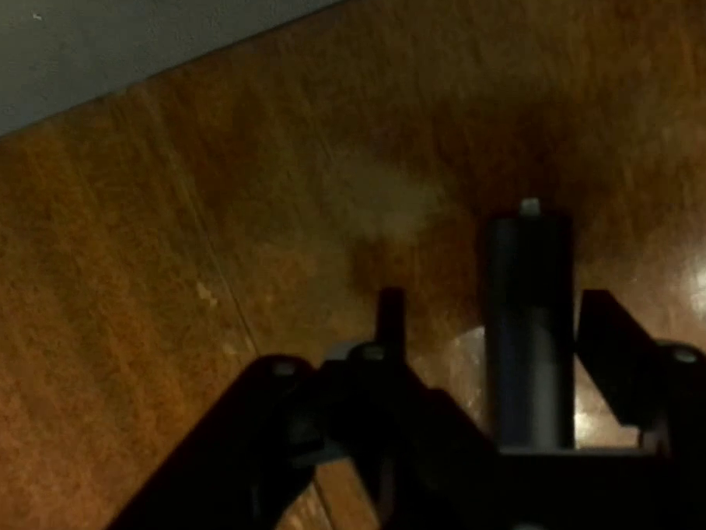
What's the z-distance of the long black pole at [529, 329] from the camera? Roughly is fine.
The depth is 0.16 m.
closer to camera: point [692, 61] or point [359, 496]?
Point [692, 61], I think.
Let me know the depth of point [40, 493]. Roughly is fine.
The depth is 0.23 m.
